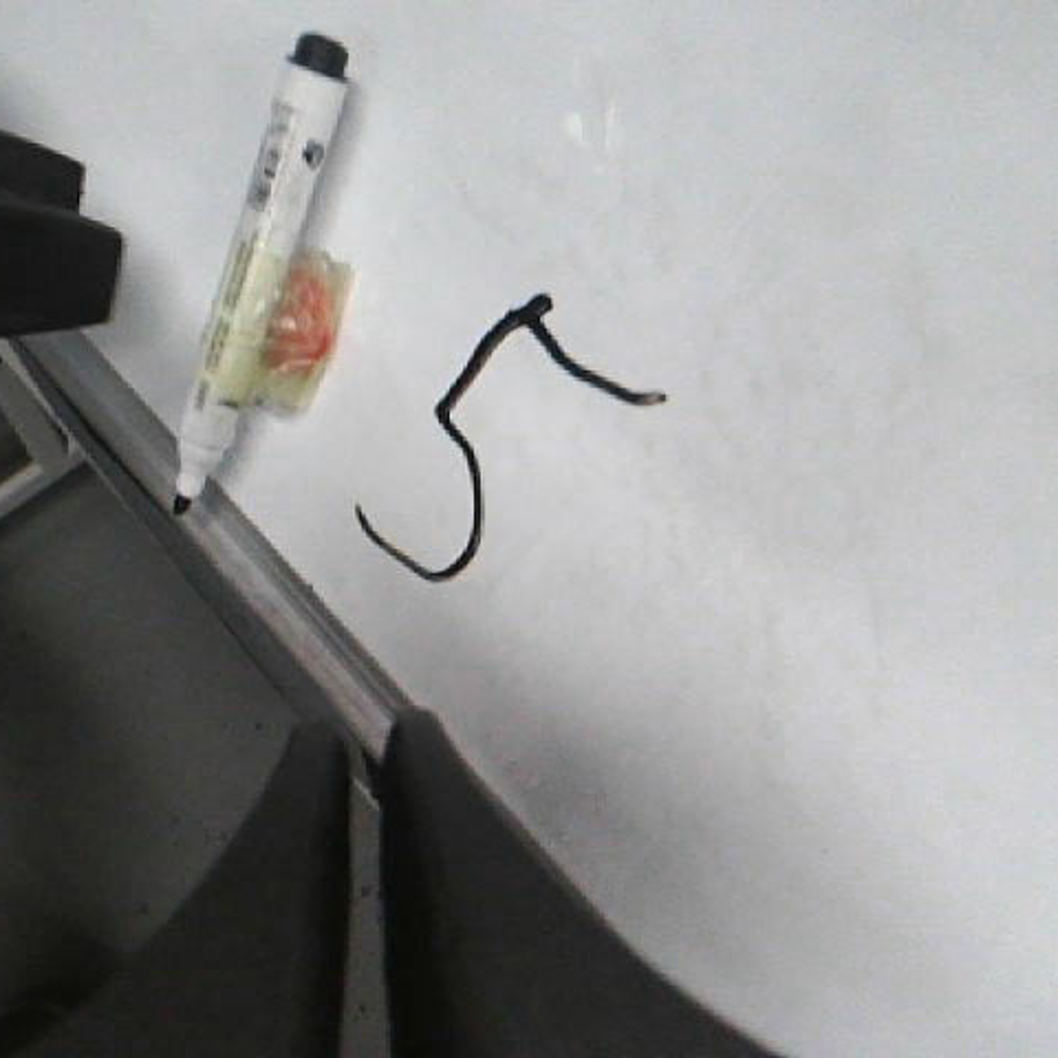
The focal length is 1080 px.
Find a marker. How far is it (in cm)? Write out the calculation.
Pixel: (309, 93)
Edges: (225, 268), (283, 285)
Apparent span = sqrt((283 - 225)^2 + (285 - 268)^2) = 60 px
True span ≈ 1.6 cm
Depth = focal length * true span / apparent span = 1080 * 1.6 / 60 = 28.8 cm
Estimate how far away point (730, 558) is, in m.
0.24
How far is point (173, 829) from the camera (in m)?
1.20
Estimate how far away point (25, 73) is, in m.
0.36
